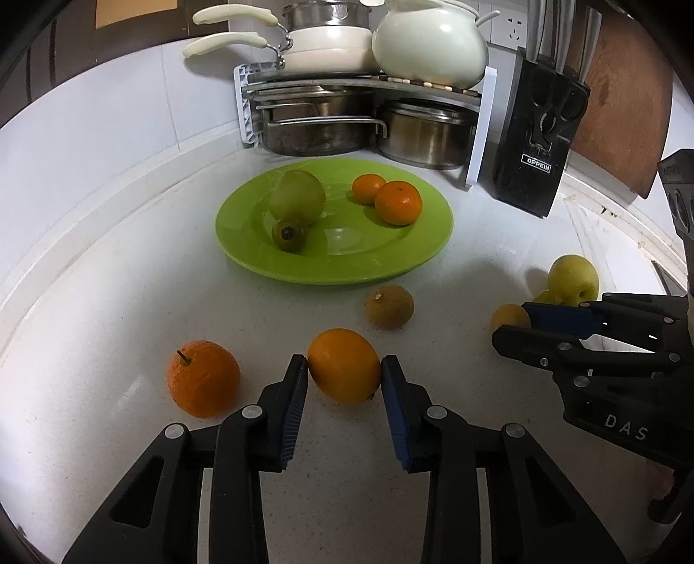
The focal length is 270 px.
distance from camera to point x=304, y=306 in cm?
17.8

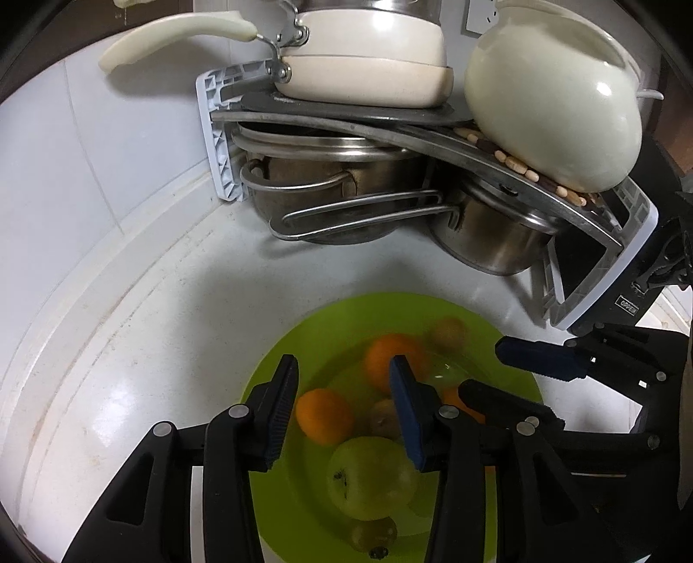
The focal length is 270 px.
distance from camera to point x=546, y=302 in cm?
22.8

